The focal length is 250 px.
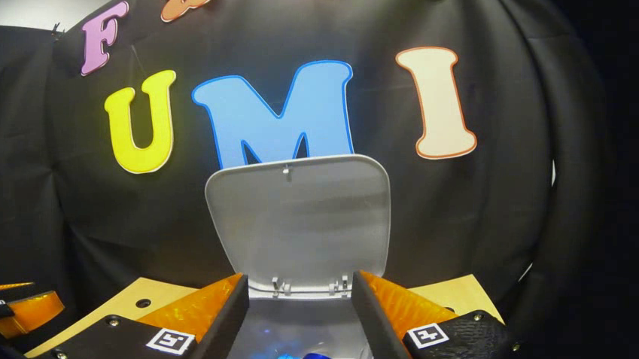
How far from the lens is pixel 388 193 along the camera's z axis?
0.24 metres

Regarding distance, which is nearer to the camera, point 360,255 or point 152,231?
point 360,255

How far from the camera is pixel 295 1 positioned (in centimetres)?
42.7

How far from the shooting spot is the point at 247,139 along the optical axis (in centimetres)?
49.7

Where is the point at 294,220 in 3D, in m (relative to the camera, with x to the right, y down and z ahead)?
(-0.026, 0.050, 0.254)

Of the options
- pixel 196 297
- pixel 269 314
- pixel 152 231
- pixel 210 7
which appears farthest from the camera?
pixel 152 231

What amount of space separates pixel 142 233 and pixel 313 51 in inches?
28.78

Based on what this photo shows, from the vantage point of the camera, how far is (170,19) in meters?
0.43

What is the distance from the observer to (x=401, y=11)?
43.2 centimetres

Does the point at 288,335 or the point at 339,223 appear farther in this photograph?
the point at 288,335

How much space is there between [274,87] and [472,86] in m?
0.48

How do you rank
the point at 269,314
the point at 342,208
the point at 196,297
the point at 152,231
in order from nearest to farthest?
the point at 196,297 → the point at 342,208 → the point at 269,314 → the point at 152,231

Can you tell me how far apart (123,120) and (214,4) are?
0.44 metres

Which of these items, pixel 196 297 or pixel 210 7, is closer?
pixel 196 297

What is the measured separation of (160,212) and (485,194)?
2.881 feet

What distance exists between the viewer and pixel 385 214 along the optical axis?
9.89 inches

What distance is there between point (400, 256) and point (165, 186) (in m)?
0.65

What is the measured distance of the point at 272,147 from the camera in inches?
19.75

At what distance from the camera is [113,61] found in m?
0.45

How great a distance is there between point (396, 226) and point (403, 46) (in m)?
0.49

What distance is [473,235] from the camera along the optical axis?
0.57 m

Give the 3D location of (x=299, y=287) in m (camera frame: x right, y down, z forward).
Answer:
(-0.025, 0.165, 0.297)

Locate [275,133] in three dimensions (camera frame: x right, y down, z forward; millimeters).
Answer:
(-93, -110, 494)
